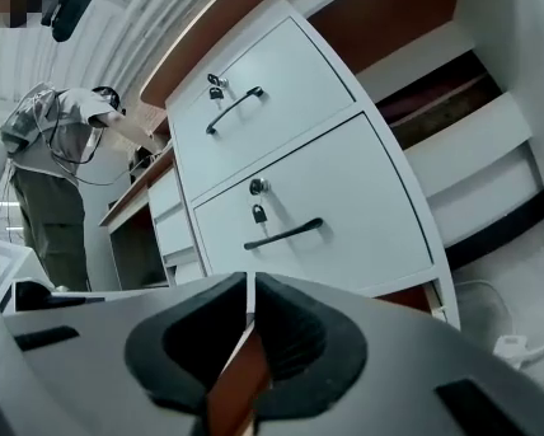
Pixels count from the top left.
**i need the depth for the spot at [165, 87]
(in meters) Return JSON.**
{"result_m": 0.309}

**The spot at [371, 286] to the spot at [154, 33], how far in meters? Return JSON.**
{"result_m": 2.493}

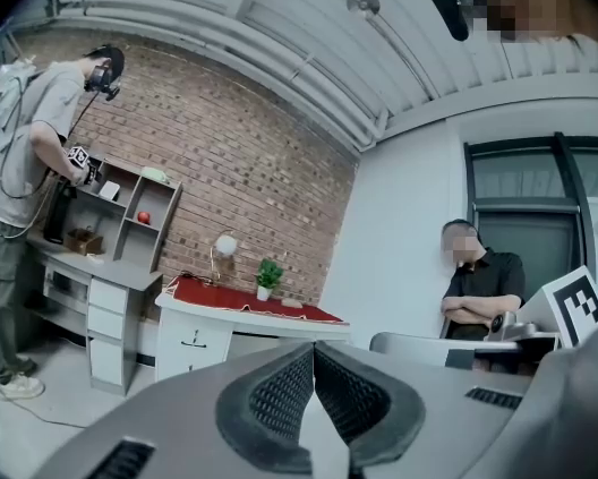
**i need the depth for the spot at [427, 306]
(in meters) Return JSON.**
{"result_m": 0.830}

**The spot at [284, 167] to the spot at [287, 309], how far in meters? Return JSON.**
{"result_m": 1.192}

